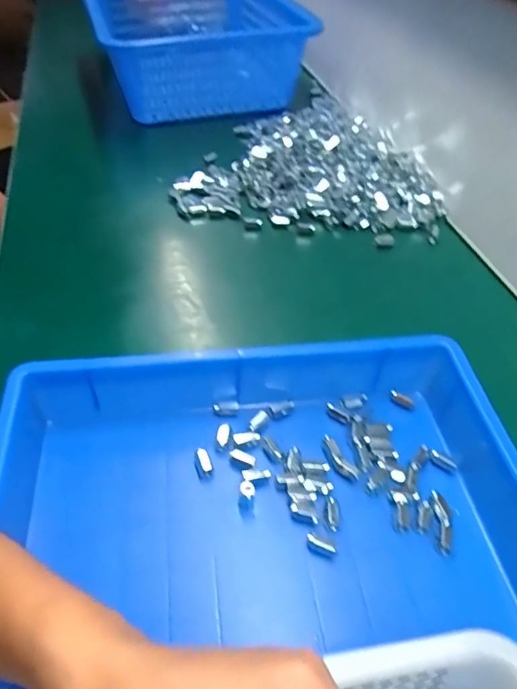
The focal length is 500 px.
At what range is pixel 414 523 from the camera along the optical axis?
37.0 centimetres

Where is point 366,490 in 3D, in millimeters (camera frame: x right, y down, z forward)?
(85, 117, 389)

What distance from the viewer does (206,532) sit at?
36.7cm

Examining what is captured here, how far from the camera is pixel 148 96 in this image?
0.85 meters

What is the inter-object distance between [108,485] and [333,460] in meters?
0.19

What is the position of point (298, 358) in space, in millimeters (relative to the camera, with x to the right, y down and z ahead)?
(33, 14, 428)

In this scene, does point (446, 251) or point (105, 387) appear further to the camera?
point (446, 251)

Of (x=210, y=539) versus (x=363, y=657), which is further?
(x=210, y=539)

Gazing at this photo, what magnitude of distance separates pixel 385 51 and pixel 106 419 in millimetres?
803

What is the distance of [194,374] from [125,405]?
0.07 meters

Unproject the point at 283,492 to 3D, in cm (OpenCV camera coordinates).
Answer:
(2.0, 11.7, 38.2)

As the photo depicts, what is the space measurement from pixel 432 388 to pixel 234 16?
1062 millimetres

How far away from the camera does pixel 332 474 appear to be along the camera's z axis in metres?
0.39

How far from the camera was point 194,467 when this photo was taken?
1.312 ft

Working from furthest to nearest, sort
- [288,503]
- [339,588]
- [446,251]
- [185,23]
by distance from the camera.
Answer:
[185,23] → [446,251] → [288,503] → [339,588]

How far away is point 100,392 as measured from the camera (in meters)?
0.41

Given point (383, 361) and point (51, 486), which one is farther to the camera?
point (383, 361)

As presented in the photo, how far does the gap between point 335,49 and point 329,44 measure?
0.95 inches

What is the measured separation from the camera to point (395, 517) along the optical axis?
0.37 metres

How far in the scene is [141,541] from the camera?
0.37 meters

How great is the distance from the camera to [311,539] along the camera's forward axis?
35.0cm

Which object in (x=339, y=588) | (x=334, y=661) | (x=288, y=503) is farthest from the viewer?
(x=288, y=503)

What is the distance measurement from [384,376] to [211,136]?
655 mm
